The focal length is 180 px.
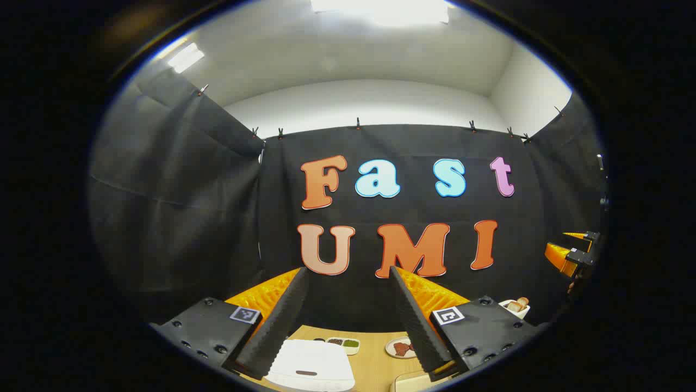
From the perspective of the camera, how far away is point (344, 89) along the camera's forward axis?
1545mm

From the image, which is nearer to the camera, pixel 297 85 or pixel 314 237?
pixel 314 237

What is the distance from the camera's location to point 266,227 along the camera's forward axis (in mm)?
1051

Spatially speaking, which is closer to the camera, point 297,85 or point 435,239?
point 435,239

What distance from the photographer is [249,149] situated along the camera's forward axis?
40.50 inches

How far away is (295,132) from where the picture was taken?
1.203 meters

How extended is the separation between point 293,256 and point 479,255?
3.608ft

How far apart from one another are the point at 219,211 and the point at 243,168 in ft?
1.260

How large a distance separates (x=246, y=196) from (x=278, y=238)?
0.375 m

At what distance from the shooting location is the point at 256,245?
1.013 m

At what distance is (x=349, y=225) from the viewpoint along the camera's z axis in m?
0.941

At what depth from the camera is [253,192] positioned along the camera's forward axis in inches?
41.81

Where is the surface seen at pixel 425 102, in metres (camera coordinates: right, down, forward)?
(0.789, -1.096, 1.379)

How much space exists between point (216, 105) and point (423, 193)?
127.6 cm

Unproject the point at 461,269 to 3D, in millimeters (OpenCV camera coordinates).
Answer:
(604, 427, 700)

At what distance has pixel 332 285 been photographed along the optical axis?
88.3 centimetres

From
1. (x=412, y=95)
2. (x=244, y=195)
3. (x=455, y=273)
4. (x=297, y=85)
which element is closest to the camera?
(x=455, y=273)
